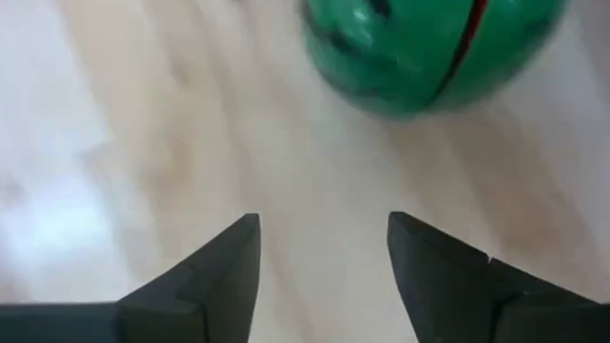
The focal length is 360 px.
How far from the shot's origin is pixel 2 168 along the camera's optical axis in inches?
7.16

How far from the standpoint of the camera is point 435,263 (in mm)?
79

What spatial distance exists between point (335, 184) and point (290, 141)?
2.4 cm

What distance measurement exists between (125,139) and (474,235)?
5.87 inches

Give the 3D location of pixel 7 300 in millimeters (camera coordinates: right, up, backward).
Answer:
(-162, -71, -192)

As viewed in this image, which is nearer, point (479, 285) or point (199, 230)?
point (479, 285)

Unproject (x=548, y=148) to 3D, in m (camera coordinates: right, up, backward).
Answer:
(0.080, 0.008, -0.122)

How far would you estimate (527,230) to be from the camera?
0.126 meters

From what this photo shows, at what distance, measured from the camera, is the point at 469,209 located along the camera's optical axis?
13.0 cm

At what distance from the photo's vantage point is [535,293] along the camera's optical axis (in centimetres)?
6.2

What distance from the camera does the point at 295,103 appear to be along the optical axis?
0.140m

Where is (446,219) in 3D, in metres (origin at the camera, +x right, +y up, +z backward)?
(0.050, -0.017, -0.132)

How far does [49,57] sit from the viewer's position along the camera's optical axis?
0.166 metres

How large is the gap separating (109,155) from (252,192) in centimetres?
7.2

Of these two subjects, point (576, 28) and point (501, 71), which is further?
point (576, 28)

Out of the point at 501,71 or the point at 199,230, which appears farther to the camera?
the point at 199,230

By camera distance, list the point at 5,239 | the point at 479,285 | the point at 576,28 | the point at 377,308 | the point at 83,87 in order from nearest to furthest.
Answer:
the point at 479,285
the point at 576,28
the point at 377,308
the point at 83,87
the point at 5,239

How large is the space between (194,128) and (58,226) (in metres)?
0.093

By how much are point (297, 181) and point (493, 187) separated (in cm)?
7.0

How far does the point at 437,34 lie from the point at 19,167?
202 millimetres

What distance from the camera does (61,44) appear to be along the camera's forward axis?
0.164m

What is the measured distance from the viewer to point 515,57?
3.49 inches

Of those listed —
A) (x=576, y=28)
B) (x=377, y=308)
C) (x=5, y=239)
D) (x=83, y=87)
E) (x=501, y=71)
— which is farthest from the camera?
(x=5, y=239)
